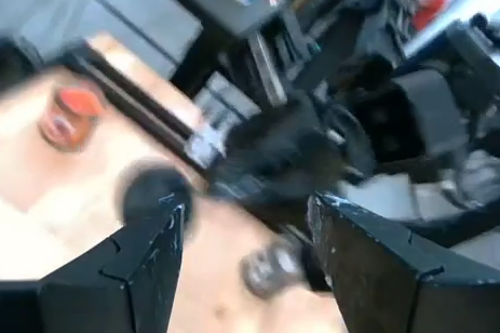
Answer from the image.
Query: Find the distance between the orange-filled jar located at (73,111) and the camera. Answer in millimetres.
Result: It's about 489 millimetres away.
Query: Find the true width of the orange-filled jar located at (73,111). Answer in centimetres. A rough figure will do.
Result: Around 7 centimetres across.
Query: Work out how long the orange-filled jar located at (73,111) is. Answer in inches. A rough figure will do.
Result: Probably 4 inches.
